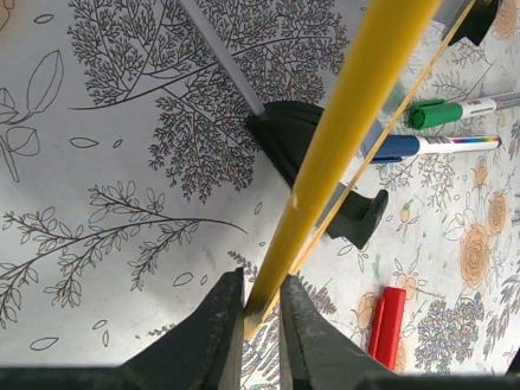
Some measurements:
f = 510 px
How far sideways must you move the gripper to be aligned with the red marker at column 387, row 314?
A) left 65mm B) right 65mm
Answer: B
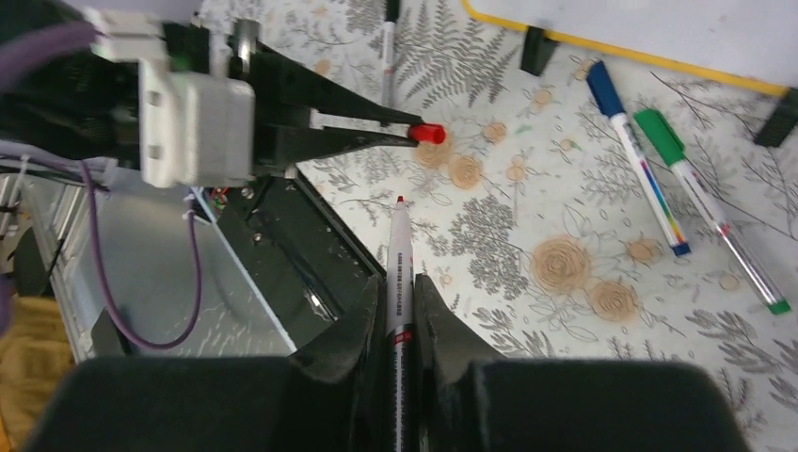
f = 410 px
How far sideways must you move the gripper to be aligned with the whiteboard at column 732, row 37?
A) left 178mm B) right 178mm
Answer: B
